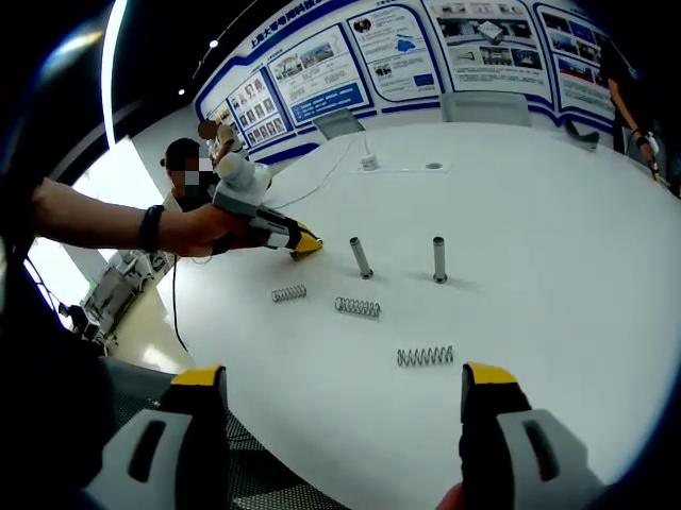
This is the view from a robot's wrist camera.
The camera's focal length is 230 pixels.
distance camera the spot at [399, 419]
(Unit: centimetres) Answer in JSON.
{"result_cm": 15.1}
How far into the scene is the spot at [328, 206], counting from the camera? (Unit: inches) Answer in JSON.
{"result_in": 18.7}
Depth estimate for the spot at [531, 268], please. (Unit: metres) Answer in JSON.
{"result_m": 0.201}
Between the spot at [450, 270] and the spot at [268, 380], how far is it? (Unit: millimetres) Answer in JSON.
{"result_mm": 248}
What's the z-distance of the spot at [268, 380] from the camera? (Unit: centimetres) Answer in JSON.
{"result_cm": 21.7}
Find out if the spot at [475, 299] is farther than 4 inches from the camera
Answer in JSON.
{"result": true}
